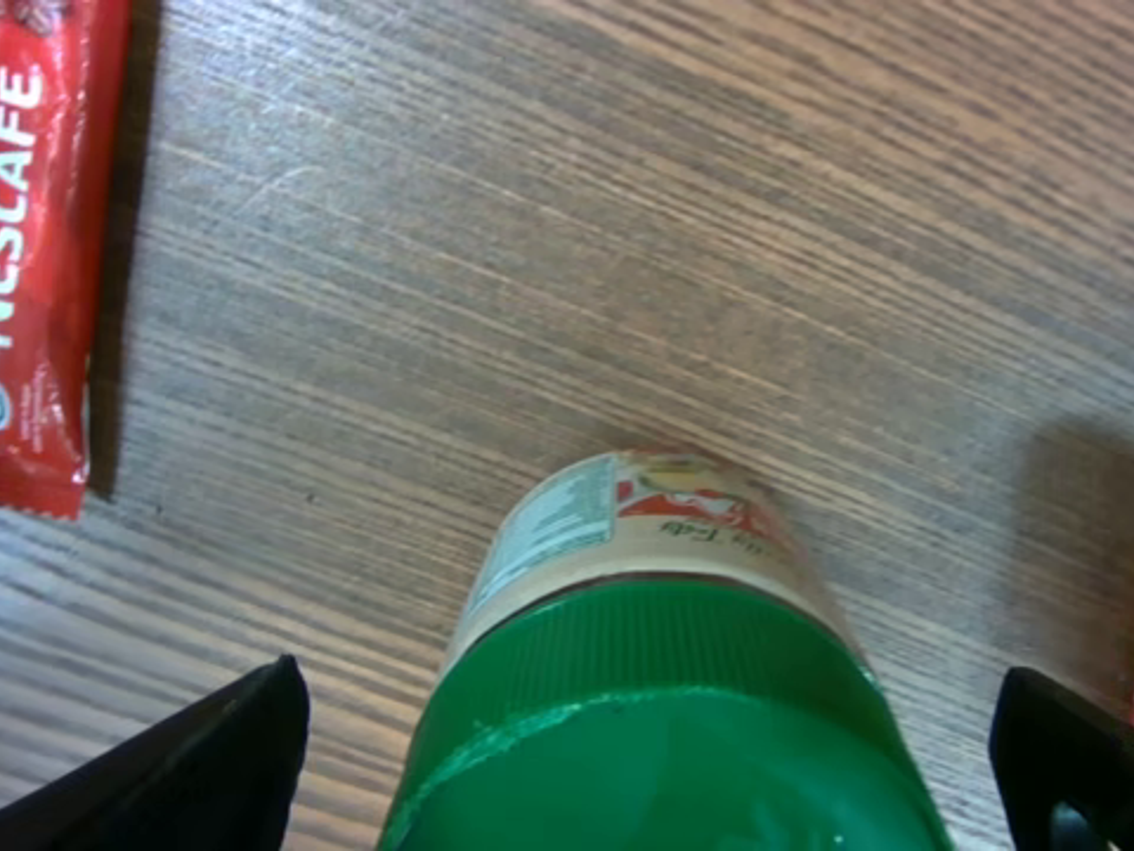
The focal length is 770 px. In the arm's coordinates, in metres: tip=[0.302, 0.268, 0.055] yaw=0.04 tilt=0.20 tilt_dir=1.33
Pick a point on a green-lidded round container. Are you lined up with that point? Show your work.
Green-lidded round container: pixel (660, 717)
Where the gripper would land: (647, 705)
Gap right in the picture: about 0.000 m
Gap up in the picture: about 0.012 m
Picture right, in the arm's axes = (cos(yaw), sin(yaw)) = (cos(0.04), sin(0.04)) = (0.999, 0.040)
Picture up, in the arm's axes = (-sin(yaw), cos(yaw)) = (-0.040, 0.999)
Move = gap right * picture right + gap up * picture up = 0.000 * (0.999, 0.040) + 0.012 * (-0.040, 0.999) = (0.000, 0.012) m
Target = tip + move = (0.302, 0.268) + (0.000, 0.012) = (0.302, 0.280) m
Length of the move = sqrt(0.000^2 + 0.012^2) = 0.012 m
Lined up (within 0.02 m)? 0.012 < 0.02, so yes
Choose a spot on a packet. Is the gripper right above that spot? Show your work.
Packet: pixel (24, 57)
Where the gripper would land: (647, 705)
Gap right in the picture: about -0.099 m
Gap up in the picture: about 0.085 m
Picture right, in the arm's axes = (cos(yaw), sin(yaw)) = (cos(0.04), sin(0.04)) = (0.999, 0.040)
Picture up, in the arm's axes = (-sin(yaw), cos(yaw)) = (-0.040, 0.999)
Move = gap right * picture right + gap up * picture up = -0.099 * (0.999, 0.040) + 0.085 * (-0.040, 0.999) = (-0.102, 0.081) m
Target = tip + move = (0.302, 0.268) + (-0.102, 0.081) = (0.200, 0.349) m
Length of the move = sqrt((-0.102)^2 + 0.081^2) = 0.130 m
Lined up (within 0.02 m)? 0.130 >= 0.02, so no
